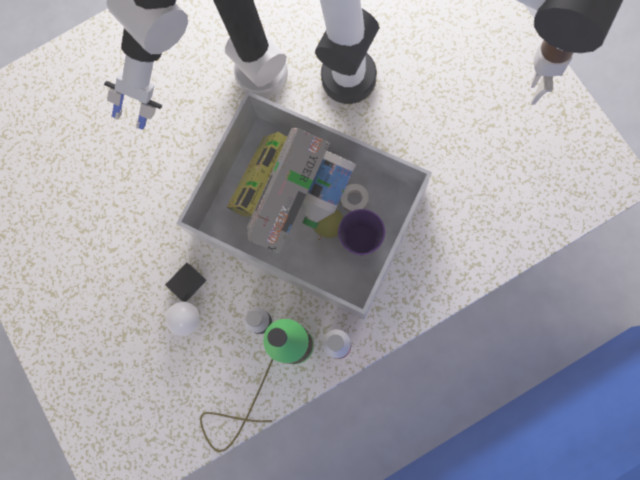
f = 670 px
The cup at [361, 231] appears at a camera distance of 137cm.
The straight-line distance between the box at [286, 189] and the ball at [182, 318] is 35cm.
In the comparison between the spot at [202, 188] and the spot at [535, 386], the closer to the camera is the spot at [202, 188].
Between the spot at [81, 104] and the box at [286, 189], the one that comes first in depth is the box at [286, 189].
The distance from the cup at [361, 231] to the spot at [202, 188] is 33cm.
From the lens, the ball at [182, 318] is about 130cm away.
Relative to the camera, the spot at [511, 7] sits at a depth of 146cm.
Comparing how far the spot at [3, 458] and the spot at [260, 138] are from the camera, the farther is the spot at [3, 458].
